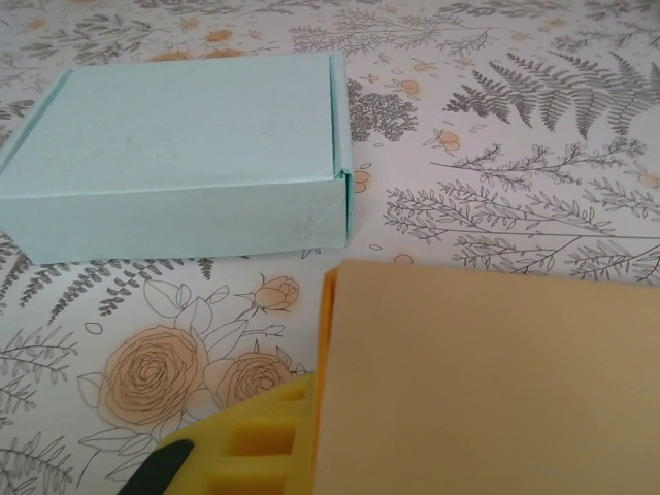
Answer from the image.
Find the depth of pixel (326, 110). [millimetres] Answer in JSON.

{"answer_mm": 183}

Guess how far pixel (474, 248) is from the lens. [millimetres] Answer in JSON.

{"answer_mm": 186}

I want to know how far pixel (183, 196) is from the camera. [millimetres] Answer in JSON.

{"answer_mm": 158}

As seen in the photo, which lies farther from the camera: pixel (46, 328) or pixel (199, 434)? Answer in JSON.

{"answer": "pixel (46, 328)"}

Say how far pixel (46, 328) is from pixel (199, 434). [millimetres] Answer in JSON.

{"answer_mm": 141}

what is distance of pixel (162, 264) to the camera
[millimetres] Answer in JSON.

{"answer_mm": 186}

